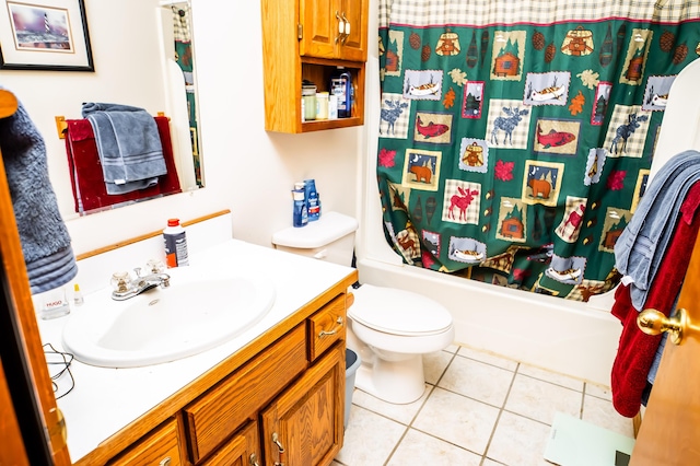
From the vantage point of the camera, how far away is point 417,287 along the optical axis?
243 centimetres

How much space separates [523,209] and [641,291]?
72cm

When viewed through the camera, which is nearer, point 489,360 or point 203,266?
point 203,266

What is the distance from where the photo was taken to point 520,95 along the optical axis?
194 centimetres

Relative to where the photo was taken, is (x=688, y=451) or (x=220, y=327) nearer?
(x=688, y=451)

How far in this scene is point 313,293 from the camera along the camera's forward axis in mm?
1228

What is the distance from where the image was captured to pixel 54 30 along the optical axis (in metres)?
1.05

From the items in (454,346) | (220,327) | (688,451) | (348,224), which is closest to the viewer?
(688,451)

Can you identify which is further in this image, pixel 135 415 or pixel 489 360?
pixel 489 360

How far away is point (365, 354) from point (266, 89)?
1.26 meters

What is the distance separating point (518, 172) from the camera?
6.57 feet

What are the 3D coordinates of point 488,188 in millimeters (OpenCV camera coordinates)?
(637, -204, 2084)

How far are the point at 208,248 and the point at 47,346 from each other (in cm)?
63

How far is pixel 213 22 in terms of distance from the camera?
1.44 meters

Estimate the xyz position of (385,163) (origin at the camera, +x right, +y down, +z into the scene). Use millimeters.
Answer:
(180, -352, 2291)

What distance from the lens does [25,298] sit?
0.43 metres

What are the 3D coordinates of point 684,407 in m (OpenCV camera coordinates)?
(0.57, 0.30, 0.78)

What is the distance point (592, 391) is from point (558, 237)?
738mm

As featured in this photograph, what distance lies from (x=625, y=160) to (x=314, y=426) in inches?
62.3

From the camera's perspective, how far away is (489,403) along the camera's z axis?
2.00 meters

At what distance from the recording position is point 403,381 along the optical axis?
1978 millimetres

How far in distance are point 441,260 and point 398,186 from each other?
1.43ft

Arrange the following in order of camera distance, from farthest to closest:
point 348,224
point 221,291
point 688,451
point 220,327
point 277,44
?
point 348,224 → point 277,44 → point 221,291 → point 220,327 → point 688,451
